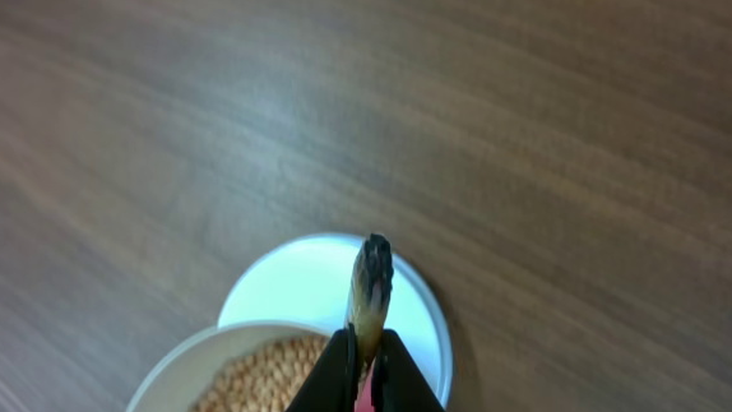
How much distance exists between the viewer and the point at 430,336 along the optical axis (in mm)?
237

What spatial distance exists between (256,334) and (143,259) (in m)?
0.162

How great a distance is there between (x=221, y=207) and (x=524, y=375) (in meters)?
0.243

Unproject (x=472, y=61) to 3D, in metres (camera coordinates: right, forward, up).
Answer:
(0.076, 0.292, 0.103)

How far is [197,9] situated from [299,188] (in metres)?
0.193

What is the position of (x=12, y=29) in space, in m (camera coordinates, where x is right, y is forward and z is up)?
(-0.354, 0.407, 0.176)

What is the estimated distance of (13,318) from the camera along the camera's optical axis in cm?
35.1

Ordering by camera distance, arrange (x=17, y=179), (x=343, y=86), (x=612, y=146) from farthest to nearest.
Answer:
1. (x=17, y=179)
2. (x=343, y=86)
3. (x=612, y=146)

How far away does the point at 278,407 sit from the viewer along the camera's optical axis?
224mm

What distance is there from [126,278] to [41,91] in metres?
0.209

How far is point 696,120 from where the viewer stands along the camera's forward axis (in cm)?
25.4

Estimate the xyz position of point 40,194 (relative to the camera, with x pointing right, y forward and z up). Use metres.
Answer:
(-0.290, 0.365, 0.010)

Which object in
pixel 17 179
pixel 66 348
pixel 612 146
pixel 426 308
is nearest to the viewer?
pixel 426 308

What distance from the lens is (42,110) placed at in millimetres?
380

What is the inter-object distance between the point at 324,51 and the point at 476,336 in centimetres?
23.5

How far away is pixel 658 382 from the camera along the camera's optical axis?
238mm

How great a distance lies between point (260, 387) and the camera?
229 millimetres

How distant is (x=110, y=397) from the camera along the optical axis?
1.043 feet

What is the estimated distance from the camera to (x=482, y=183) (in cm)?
27.8

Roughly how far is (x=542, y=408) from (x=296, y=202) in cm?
20.9

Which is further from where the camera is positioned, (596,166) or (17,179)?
(17,179)

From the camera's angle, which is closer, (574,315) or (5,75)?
(574,315)

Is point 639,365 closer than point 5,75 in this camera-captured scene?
Yes
